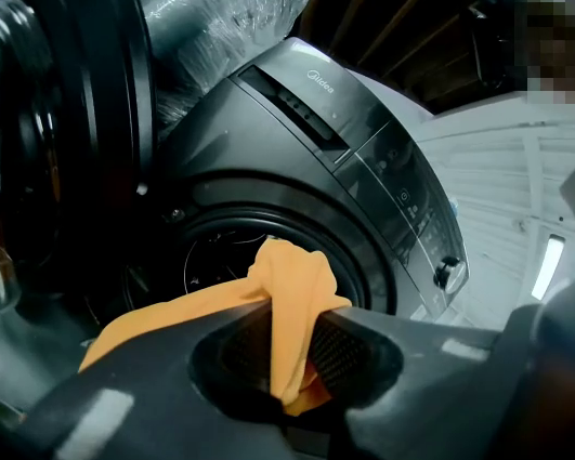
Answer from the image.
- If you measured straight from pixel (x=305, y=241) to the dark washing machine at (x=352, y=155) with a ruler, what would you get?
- 122 mm.
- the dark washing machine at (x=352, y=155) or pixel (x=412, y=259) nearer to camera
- The dark washing machine at (x=352, y=155).
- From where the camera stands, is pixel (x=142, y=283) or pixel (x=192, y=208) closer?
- Pixel (x=192, y=208).
